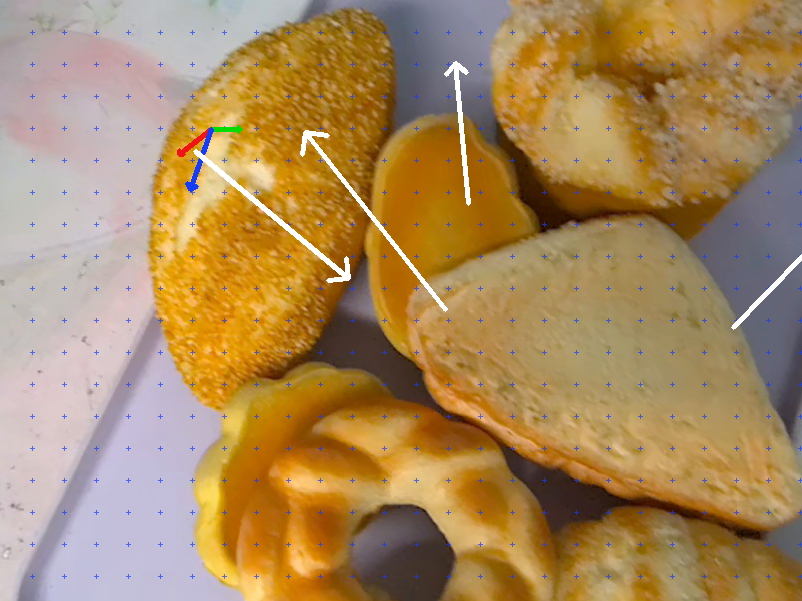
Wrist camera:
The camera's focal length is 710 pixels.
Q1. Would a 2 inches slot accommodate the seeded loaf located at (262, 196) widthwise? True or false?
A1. False.

